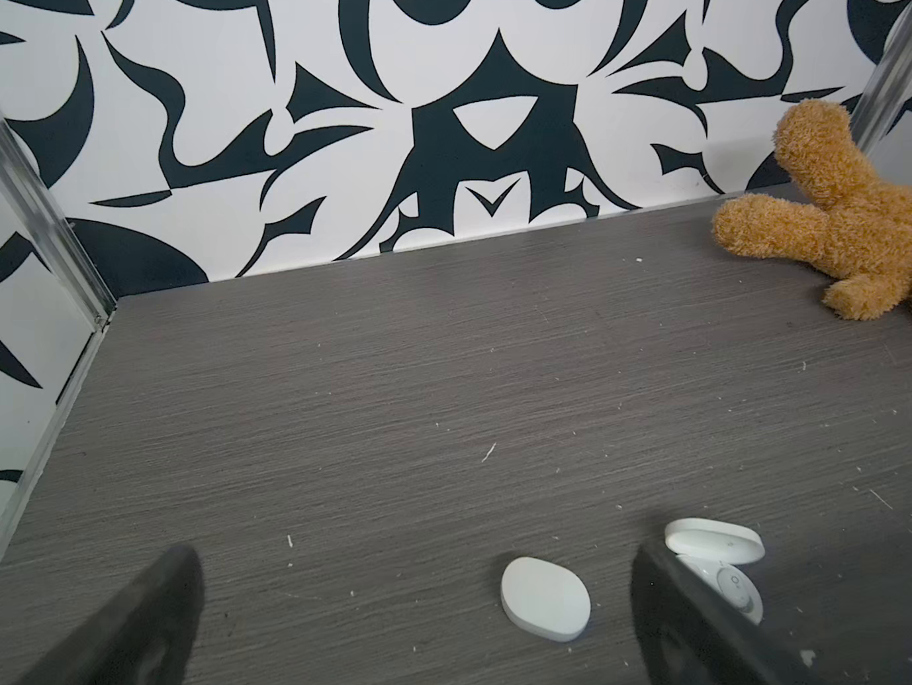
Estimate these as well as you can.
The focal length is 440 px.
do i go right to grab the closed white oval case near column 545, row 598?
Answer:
yes
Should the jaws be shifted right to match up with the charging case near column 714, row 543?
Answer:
yes
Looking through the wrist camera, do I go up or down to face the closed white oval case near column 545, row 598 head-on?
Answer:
down
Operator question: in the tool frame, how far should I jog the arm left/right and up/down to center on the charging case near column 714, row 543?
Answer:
right by 21.5 cm / down by 18.5 cm
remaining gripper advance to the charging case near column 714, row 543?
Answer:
14.9 cm
